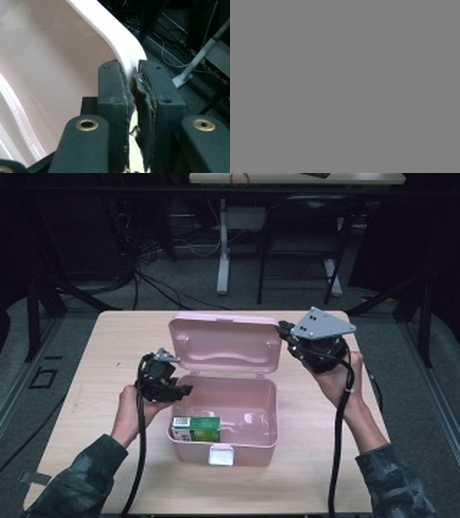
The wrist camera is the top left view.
less depth (the spot at [224, 112] vs the spot at [187, 9]) - the spot at [224, 112]
the spot at [209, 67] camera depth - 1.90 metres
greater camera distance (the spot at [197, 21], the spot at [70, 152]) - the spot at [197, 21]
the spot at [70, 152] to the spot at [153, 128] straight line - 0.03 metres
